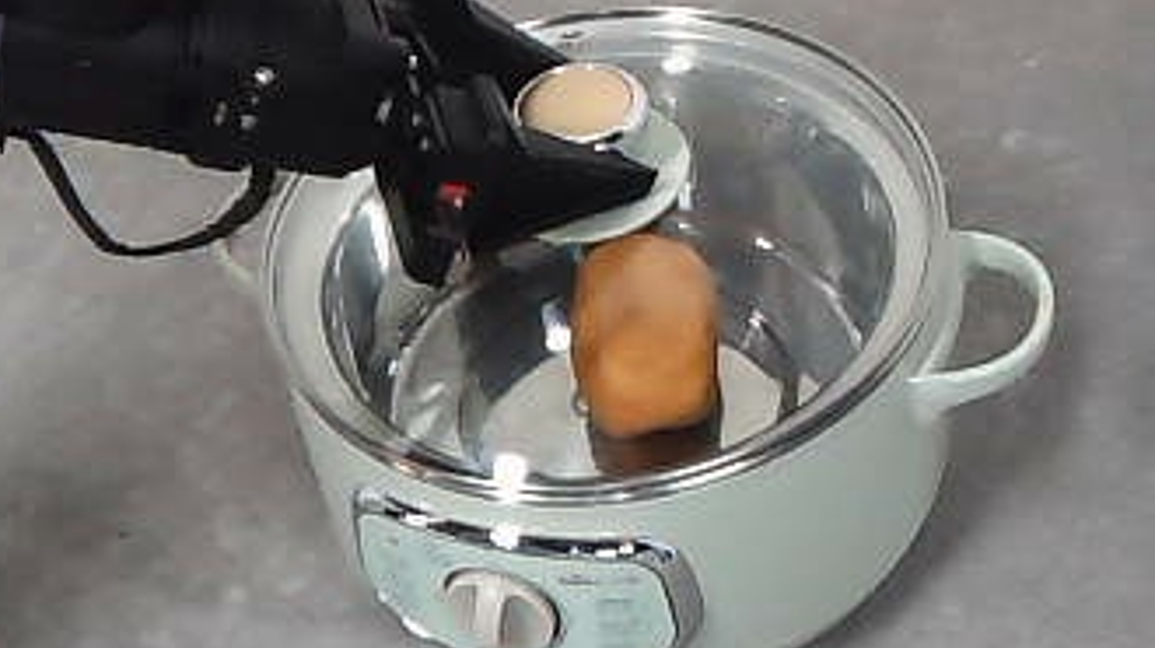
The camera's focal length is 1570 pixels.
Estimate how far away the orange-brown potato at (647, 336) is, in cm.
57.7
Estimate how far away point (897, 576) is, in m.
0.600
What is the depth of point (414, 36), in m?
0.494
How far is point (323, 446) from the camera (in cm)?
53.5
